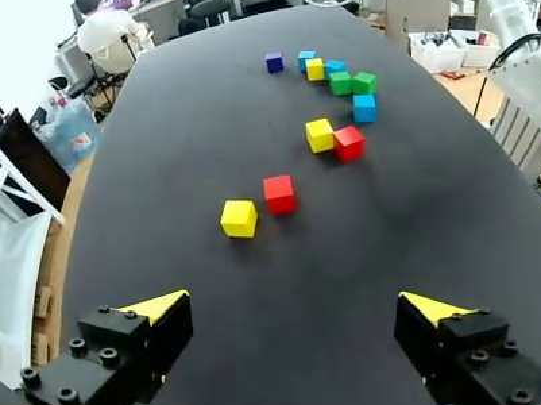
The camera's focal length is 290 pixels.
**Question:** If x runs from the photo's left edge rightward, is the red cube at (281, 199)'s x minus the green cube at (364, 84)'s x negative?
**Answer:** yes

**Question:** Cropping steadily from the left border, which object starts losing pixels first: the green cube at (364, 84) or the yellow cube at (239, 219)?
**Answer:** the yellow cube

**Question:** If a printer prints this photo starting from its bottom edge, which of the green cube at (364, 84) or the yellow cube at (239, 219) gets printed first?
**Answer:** the yellow cube

